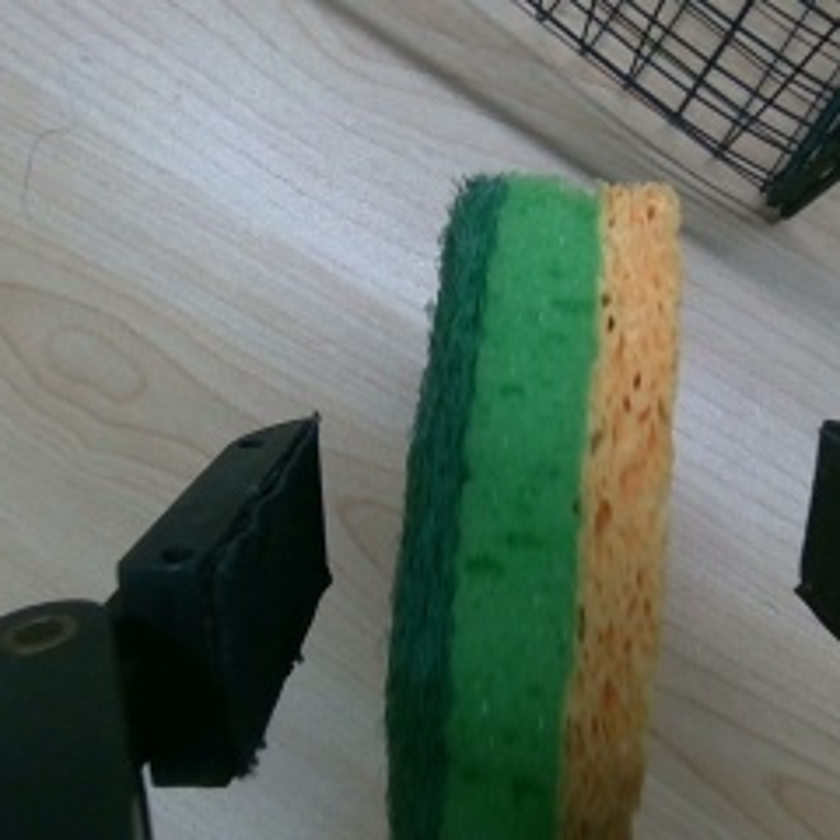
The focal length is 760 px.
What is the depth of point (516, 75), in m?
0.18
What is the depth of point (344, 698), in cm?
17.4
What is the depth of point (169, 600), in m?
0.07
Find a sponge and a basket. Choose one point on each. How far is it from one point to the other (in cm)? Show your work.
Sponge: pixel (523, 652), depth: about 7.5 cm
Basket: pixel (796, 82), depth: about 18.0 cm
Difference in the image plane: about 12.4 cm
Depth difference = 18.0 - 7.5 = 10.5 cm
Distance = sqrt(difference in the image plane^2 + depth difference^2) = sqrt(12.4^2 + 10.5^2) = 16.2 cm
